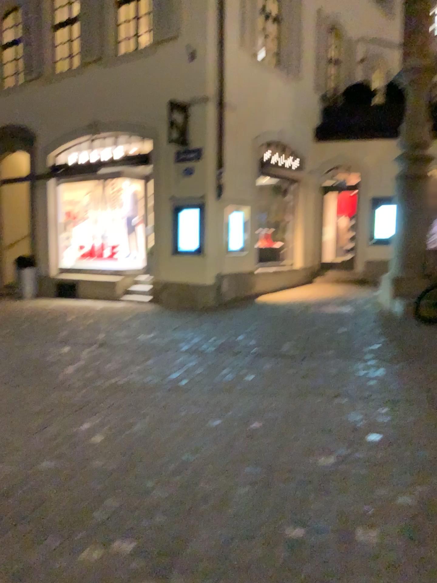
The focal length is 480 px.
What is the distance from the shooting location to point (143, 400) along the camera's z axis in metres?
4.10

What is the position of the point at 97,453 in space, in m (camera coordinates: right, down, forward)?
(-0.74, 1.04, 3.00)

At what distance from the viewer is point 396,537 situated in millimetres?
2133

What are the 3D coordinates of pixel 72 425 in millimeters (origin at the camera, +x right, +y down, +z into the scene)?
(-1039, 1010, 3475)

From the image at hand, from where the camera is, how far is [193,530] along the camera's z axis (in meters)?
2.18

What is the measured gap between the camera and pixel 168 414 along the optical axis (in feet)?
12.3

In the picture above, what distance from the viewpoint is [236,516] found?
2.29 m

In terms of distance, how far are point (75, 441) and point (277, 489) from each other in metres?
1.40

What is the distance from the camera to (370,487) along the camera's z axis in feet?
8.44

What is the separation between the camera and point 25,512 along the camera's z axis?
7.66 ft

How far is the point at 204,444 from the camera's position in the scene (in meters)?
3.14

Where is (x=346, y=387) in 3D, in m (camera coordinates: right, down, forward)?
(1.17, 0.93, 4.42)

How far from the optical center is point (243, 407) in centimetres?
390

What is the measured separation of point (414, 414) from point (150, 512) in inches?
88.9

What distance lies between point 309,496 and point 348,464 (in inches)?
18.3
